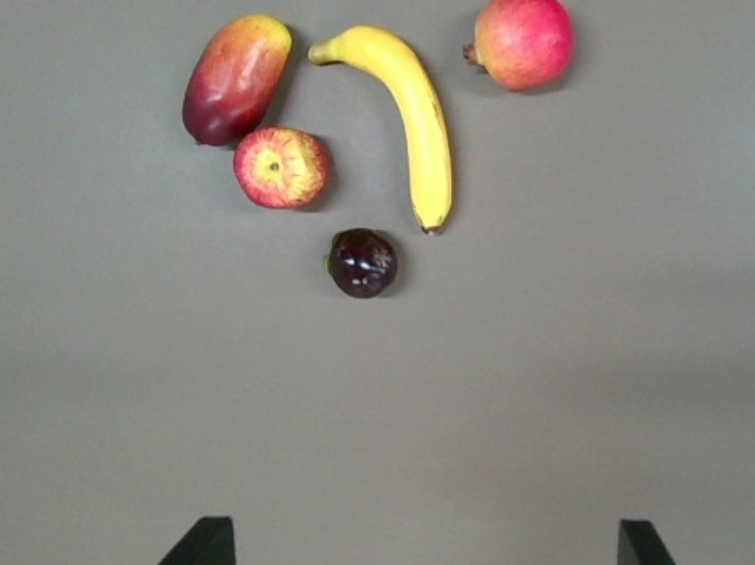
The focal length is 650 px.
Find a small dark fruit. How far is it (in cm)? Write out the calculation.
Location: (363, 262)
Endpoints: (335, 235), (386, 286)
Span in pixels = √((386 - 335)² + (286 - 235)²) = 72 px
True span ≈ 6.1 cm
Depth = focal length · true span / span in pixels = 650 · 6.1 / 72 = 55.1 cm
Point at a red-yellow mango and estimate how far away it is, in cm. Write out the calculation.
Location: (239, 66)
Endpoints: (207, 143), (261, 13)
Span in pixels = √((261 - 207)² + (143 - 13)²) = 141 px
True span ≈ 11.7 cm
Depth = focal length · true span / span in pixels = 650 · 11.7 / 141 = 53.9 cm
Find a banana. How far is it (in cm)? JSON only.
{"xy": [373, 49], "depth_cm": 53.5}
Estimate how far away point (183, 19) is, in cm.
57.6
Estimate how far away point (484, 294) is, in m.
0.597
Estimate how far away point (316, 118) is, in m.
0.583
